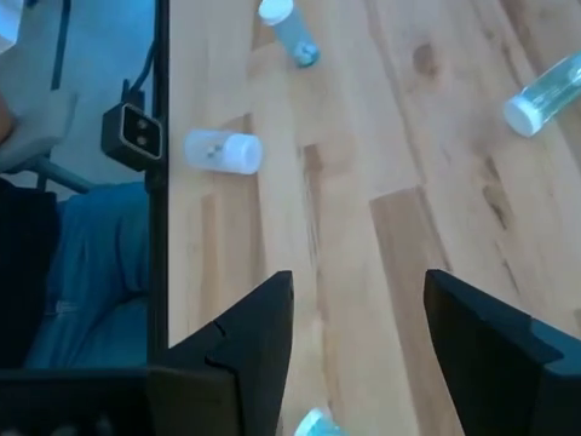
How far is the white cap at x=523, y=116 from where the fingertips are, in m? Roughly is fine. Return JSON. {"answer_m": 0.19}
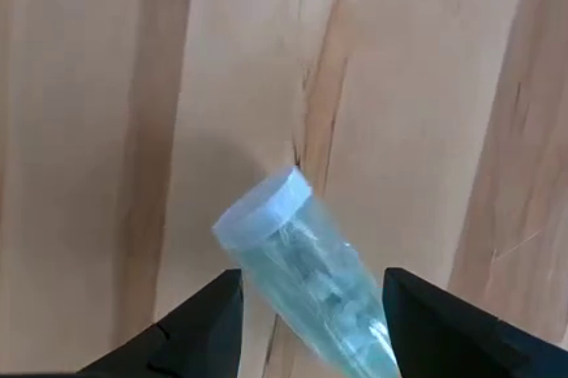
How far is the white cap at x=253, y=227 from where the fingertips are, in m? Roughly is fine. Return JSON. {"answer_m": 0.02}
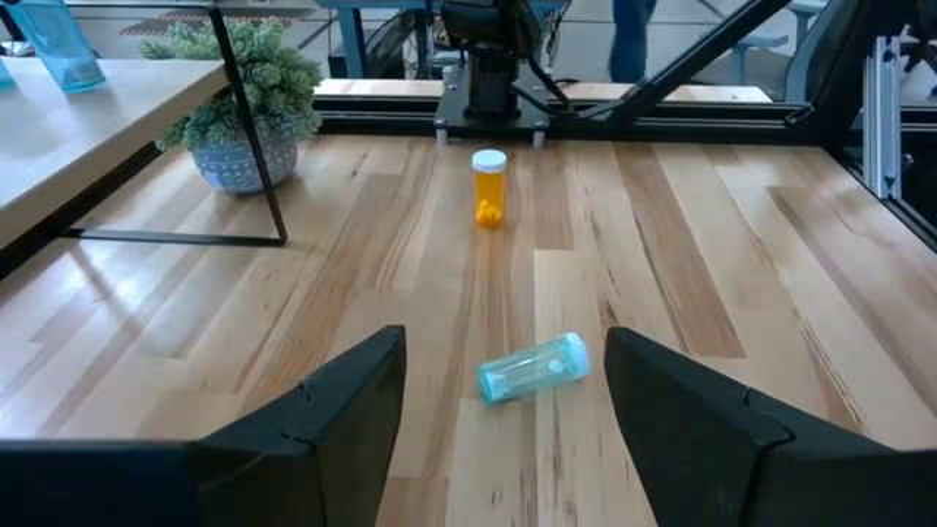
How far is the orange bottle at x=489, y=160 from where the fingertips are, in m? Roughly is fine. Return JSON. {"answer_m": 0.28}
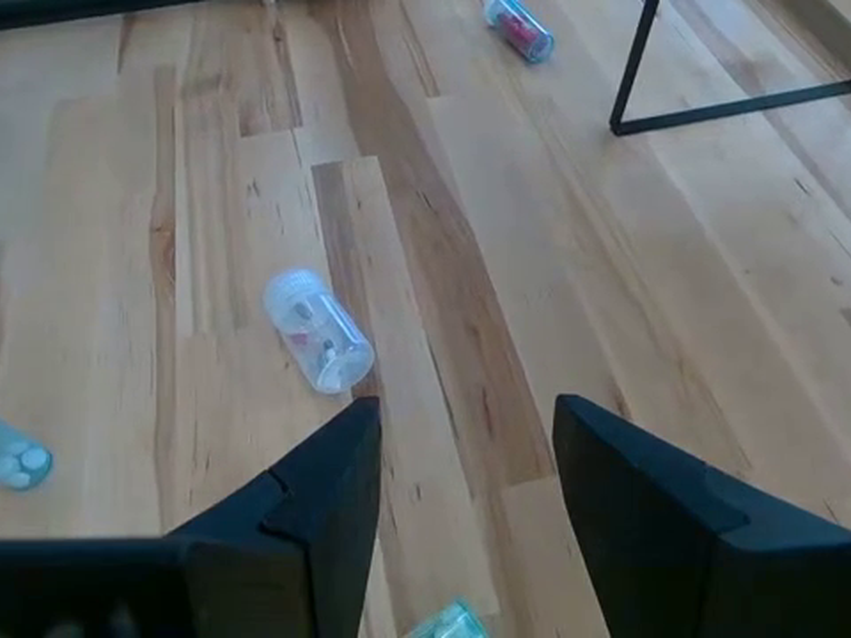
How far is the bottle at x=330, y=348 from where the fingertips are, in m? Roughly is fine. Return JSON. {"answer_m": 0.18}
